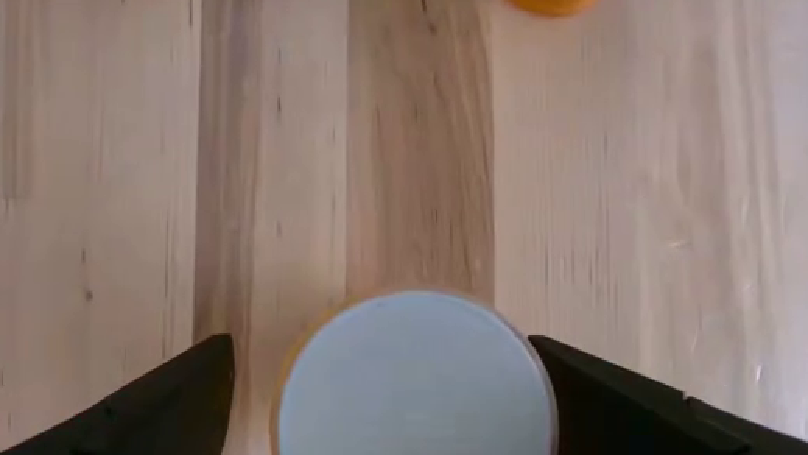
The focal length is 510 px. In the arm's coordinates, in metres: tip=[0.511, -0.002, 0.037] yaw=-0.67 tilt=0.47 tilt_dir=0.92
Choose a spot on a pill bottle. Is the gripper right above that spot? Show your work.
Pill bottle: at (416, 415)
Where the gripper would land: (388, 353)
Gap right in the picture ≈ 0.002 m
Gap up in the picture ≈ -0.009 m
Picture right, in the arm's axes = (cos(yaw), sin(yaw)) = (cos(-0.67), sin(-0.67)) = (0.784, -0.621)
Picture up, in the arm's axes = (-sin(yaw), cos(yaw)) = (0.621, 0.784)
Move = gap right × picture right + gap up × picture up = 0.002 × (0.784, -0.621) + (-0.009) × (0.621, 0.784) = (-0.004, -0.008) m
Goal = tip + move = (0.511, -0.002) + (-0.004, -0.008) = (0.507, -0.010) m
Distance to move = √((-0.004)² + (-0.008)²) = 0.009 m
Lined up (within 0.02 m)? 0.009 < 0.02, so yes
